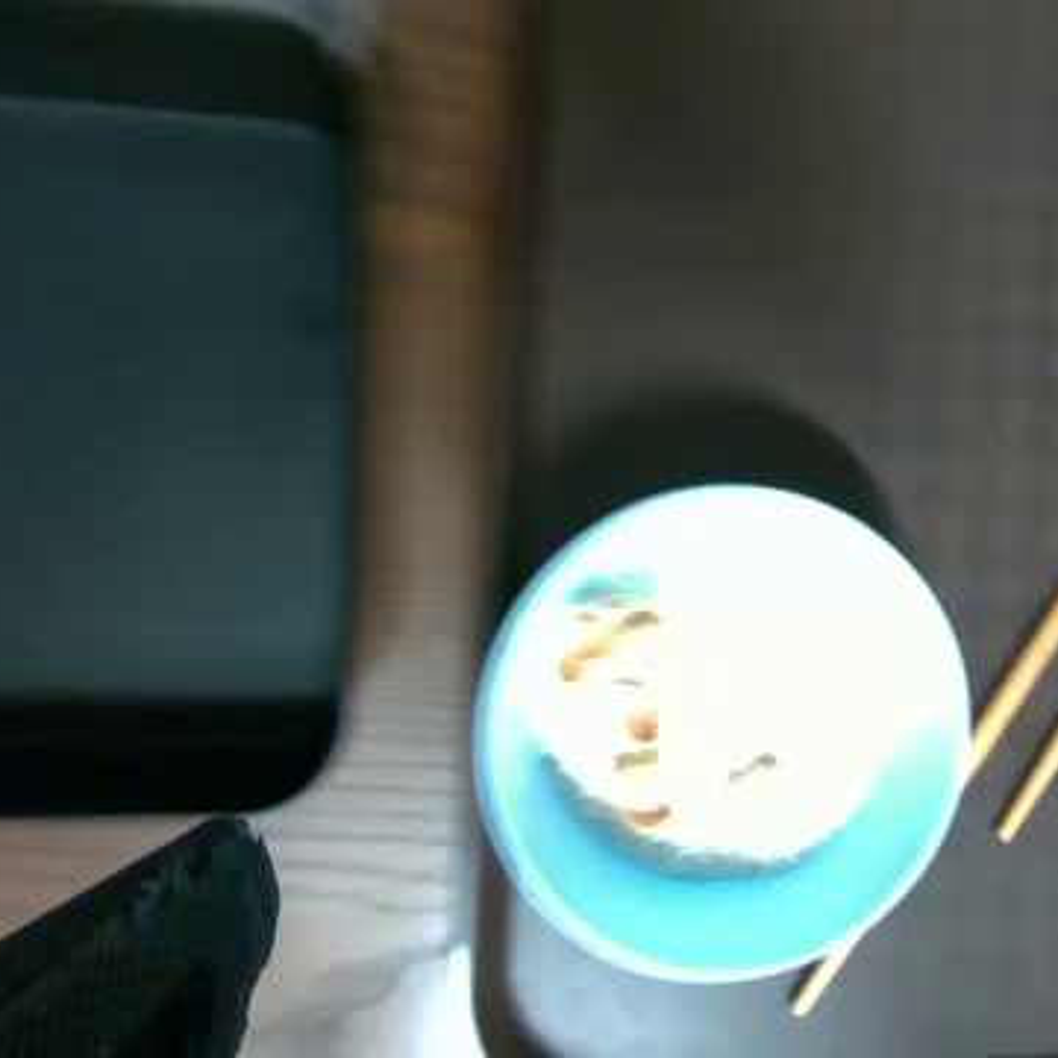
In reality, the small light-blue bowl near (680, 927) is 12.3 cm wide.
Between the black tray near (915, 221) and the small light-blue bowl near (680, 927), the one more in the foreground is the small light-blue bowl.
